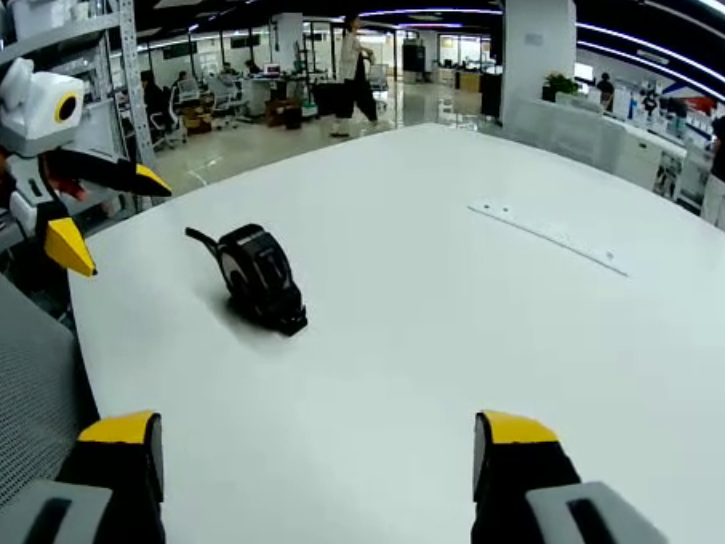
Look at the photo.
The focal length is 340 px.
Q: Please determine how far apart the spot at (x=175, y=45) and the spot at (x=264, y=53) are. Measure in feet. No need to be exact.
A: Approximately 6 ft
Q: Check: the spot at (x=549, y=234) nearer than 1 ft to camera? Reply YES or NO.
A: NO
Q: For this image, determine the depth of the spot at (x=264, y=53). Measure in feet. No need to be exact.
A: Approximately 17 ft
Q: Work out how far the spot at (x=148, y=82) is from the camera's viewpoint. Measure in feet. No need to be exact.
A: Approximately 11 ft
